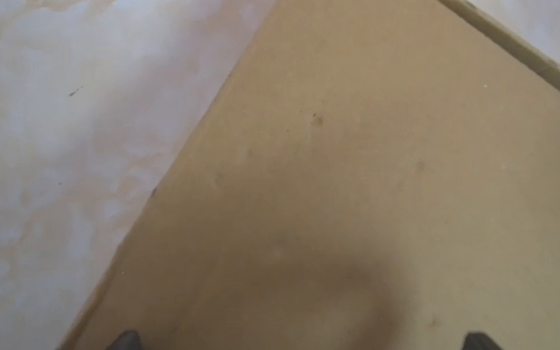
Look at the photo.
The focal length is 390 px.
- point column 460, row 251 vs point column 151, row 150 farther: point column 151, row 150
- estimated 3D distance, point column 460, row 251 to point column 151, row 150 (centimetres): 11.8
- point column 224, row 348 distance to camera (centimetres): 10.9
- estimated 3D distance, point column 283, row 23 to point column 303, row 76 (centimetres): 1.8
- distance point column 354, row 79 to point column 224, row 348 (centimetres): 8.2
